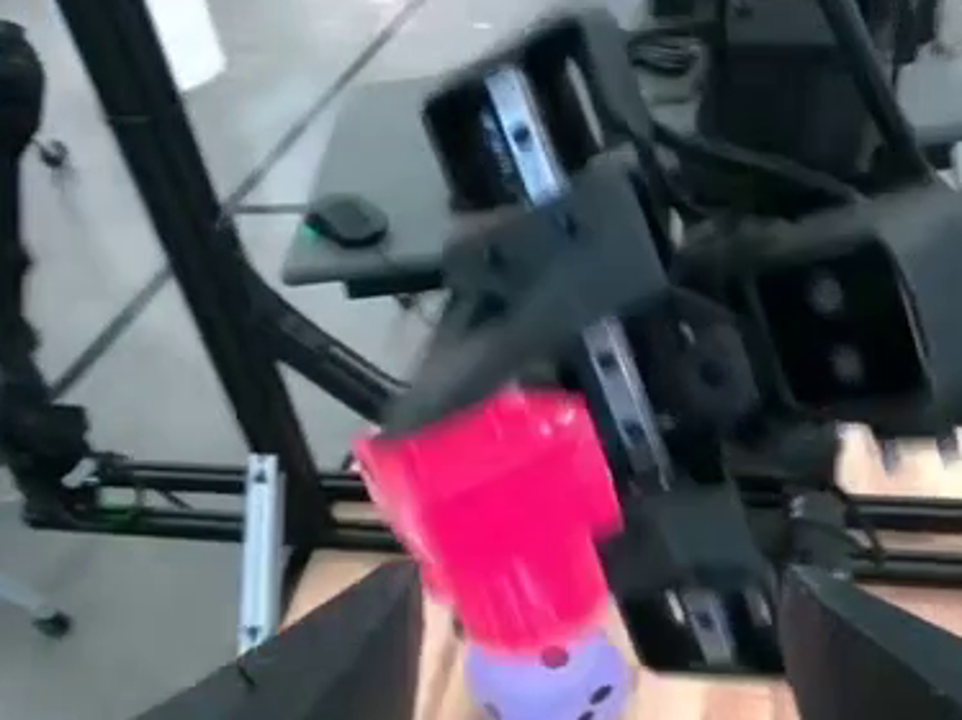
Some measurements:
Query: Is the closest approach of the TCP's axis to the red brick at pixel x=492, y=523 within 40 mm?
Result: yes
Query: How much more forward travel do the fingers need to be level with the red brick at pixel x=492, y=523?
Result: about 29 mm
